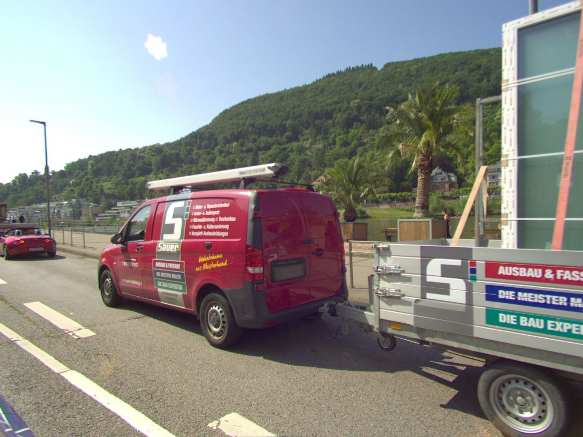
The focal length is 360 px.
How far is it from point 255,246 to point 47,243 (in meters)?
14.3

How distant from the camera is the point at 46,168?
21732 mm

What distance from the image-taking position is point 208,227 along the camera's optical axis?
173 inches

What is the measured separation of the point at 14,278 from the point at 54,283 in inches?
69.1

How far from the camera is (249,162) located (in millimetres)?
4278

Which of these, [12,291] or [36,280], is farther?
[36,280]

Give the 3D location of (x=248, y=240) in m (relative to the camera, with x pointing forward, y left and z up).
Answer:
(3.86, 0.46, -0.22)

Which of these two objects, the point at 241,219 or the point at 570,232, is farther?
the point at 241,219

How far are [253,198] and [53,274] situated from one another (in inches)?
357

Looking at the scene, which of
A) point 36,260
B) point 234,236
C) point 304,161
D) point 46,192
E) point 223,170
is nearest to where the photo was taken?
point 304,161

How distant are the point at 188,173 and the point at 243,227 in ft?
5.53

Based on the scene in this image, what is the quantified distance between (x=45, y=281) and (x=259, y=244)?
25.8ft

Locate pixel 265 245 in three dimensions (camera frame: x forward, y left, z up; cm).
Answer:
(365, 26, -26)

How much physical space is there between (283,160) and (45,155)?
76.6 ft

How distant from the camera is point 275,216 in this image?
3727 mm

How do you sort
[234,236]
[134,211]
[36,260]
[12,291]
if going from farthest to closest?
[36,260]
[12,291]
[134,211]
[234,236]

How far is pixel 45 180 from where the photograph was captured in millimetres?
21639

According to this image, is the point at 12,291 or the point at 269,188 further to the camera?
the point at 12,291

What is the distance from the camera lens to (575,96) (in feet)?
9.90

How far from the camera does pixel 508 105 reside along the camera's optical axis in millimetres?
3449

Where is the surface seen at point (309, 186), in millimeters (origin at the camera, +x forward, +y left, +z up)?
(4182, -202, 361)

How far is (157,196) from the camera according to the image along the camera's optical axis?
5561 millimetres

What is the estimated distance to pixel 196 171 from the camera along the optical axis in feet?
16.6
